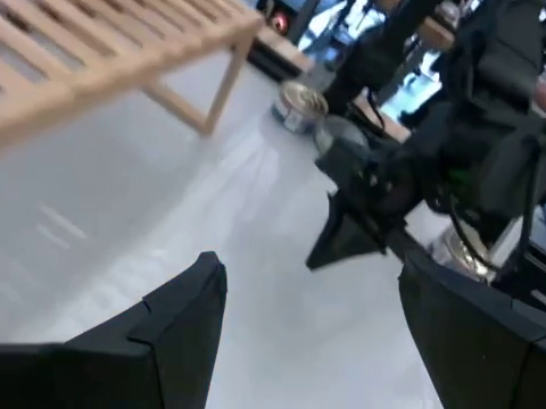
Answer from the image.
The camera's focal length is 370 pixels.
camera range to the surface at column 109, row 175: 39.3 centimetres
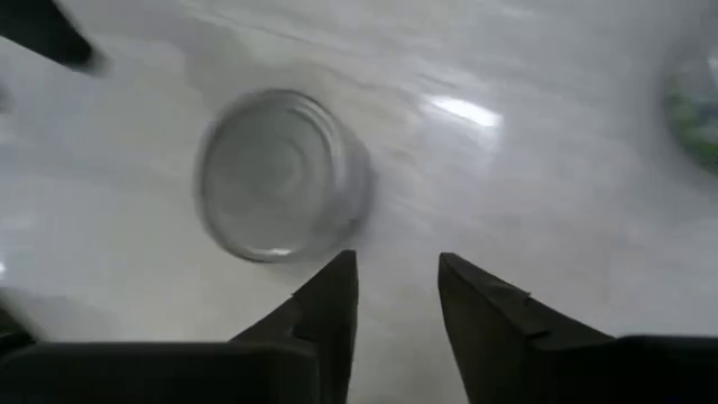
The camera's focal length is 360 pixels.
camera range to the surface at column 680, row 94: 14.5 centimetres
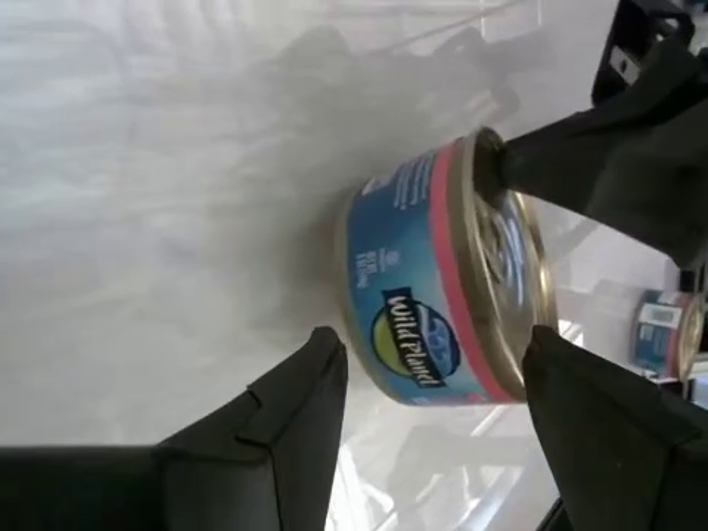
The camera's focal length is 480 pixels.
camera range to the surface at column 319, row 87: 15.2 centimetres
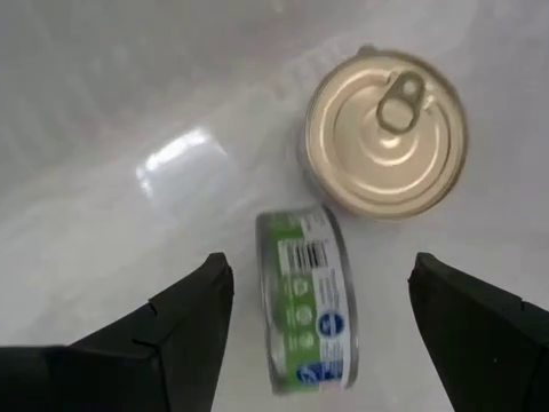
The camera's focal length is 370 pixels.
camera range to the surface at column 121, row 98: 21.4 centimetres
